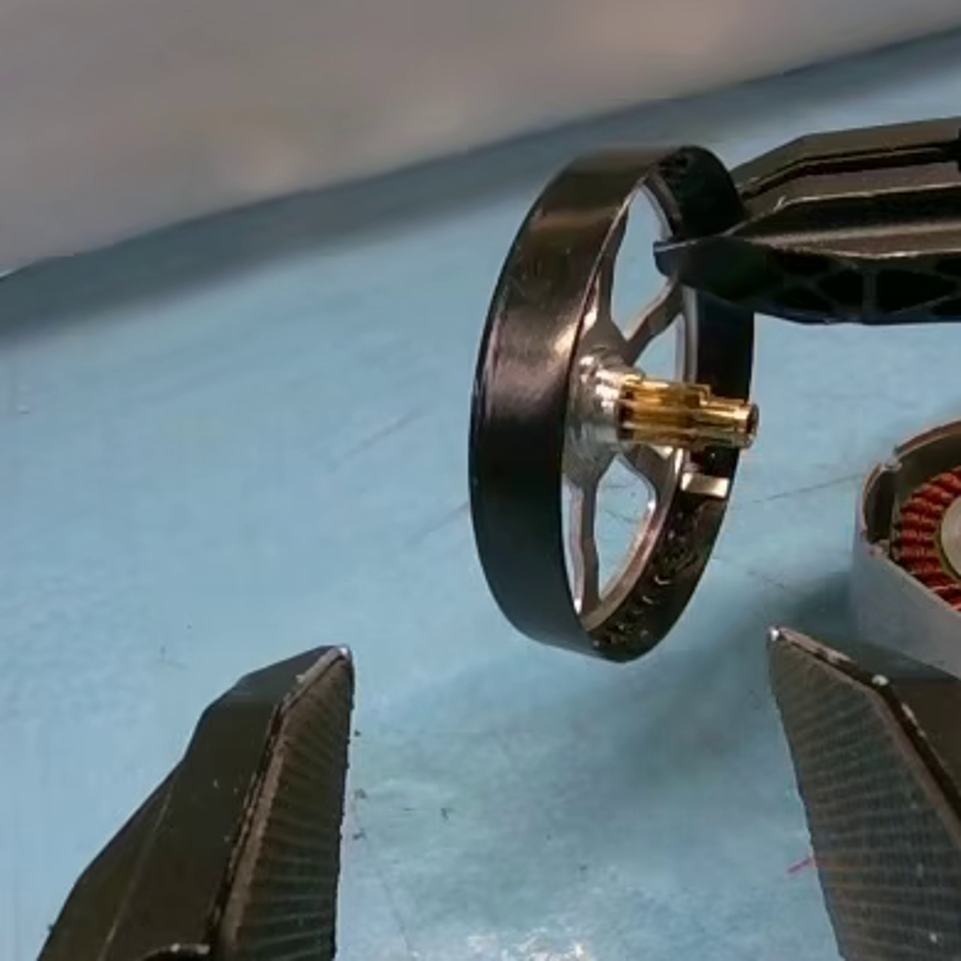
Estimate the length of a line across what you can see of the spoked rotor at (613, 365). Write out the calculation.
Physical size ≈ 9.5 cm
Edge pixels: (613, 154), (613, 659)
Apparent size = 659 − 154 = 505 px
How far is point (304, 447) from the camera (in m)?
0.32
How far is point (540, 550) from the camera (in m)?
0.14
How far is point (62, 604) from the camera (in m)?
0.27
